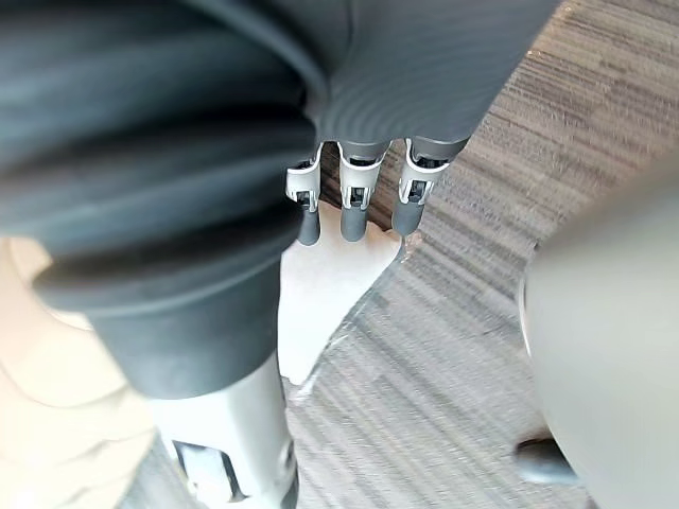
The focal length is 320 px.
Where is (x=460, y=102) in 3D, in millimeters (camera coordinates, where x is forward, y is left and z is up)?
(84, -34, 43)

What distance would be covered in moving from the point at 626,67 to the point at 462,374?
1.706 ft

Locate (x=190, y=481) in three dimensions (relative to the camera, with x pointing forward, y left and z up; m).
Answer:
(0.069, 0.030, -0.045)

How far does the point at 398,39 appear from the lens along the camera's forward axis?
6.2 centimetres

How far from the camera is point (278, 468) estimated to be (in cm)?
7.7

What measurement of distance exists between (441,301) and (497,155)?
0.26 metres

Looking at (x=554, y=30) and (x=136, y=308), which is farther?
(x=554, y=30)

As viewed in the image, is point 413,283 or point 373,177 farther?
point 413,283

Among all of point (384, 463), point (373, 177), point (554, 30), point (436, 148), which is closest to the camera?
point (436, 148)

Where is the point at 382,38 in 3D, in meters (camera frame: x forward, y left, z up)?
(0.060, -0.010, 0.043)

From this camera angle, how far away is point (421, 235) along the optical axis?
589 mm

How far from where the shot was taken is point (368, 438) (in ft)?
2.15

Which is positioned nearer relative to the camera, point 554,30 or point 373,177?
point 373,177

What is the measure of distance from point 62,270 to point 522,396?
0.62 meters

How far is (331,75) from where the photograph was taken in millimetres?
64

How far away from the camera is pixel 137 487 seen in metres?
1.08

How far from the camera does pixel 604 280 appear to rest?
16.4 centimetres

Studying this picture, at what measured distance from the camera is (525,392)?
1.703 feet

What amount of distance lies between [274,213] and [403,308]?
57.4cm

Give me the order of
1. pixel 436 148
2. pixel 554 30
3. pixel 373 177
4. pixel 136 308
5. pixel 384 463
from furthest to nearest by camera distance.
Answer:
pixel 384 463 → pixel 554 30 → pixel 373 177 → pixel 436 148 → pixel 136 308

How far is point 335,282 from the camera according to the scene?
55.5cm

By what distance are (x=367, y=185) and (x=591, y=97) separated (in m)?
0.52

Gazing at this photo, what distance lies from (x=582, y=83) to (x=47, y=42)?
2.113 ft
